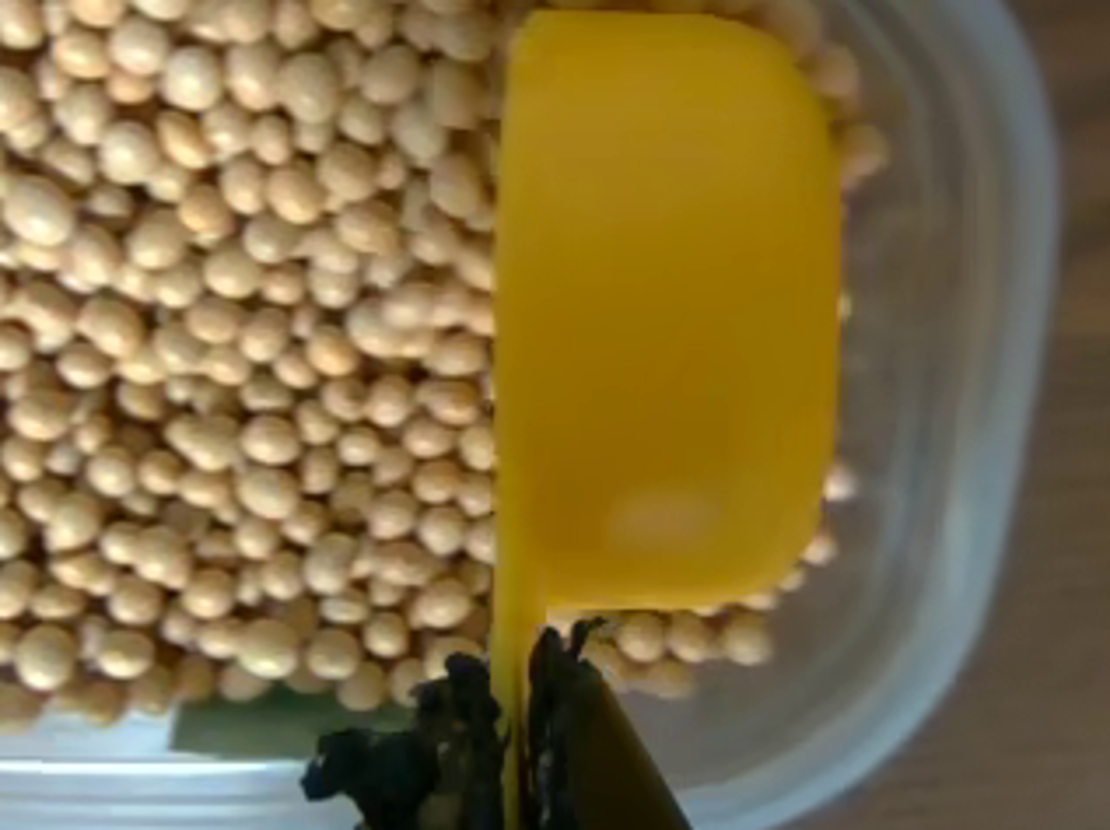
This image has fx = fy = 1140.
Along its longest axis, the bright yellow scoop measures 0.06 meters.
The bright yellow scoop has a width of 0.03 meters.
Measured from the camera, the bright yellow scoop is 0.10 meters away.
